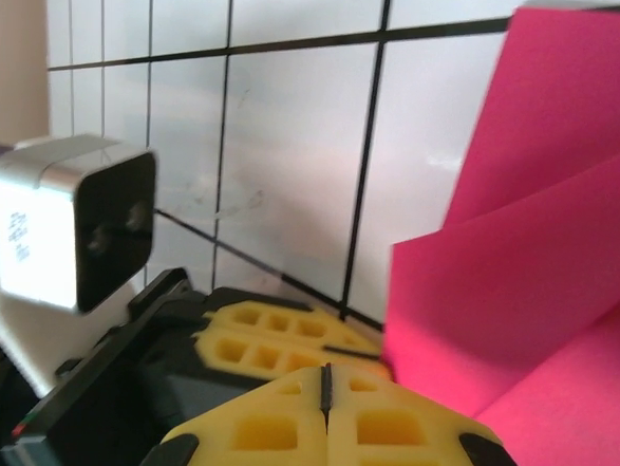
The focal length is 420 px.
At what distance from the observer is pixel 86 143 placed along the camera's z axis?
0.13 metres

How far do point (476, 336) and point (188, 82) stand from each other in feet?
0.69

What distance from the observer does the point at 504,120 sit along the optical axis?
112 mm

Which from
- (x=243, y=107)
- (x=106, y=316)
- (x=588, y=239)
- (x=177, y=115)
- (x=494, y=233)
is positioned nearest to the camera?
(x=588, y=239)

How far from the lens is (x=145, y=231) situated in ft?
0.48

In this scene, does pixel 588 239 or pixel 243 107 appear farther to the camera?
pixel 243 107

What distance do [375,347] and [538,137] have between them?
0.272 ft

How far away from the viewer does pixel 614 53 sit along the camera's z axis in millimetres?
92

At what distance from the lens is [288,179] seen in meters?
0.18

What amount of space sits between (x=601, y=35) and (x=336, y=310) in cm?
12.0

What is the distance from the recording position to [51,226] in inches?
4.34

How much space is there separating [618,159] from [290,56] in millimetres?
130

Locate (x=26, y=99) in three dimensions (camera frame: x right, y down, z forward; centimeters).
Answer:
(-34.6, -16.3, 51.3)

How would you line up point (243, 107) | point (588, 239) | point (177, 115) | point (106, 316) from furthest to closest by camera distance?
point (177, 115), point (243, 107), point (106, 316), point (588, 239)

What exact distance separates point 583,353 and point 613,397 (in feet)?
0.04

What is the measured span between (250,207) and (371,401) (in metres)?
0.15

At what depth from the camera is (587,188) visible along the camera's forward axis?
9.0 centimetres

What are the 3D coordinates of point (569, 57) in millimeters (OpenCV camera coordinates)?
(62, -42, 98)

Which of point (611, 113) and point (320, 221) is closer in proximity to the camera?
point (611, 113)

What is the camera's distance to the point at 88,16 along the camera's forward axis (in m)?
0.37

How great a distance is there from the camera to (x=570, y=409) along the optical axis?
105mm

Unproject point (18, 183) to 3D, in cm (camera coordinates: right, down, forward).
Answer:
(-7.5, -1.3, 10.7)
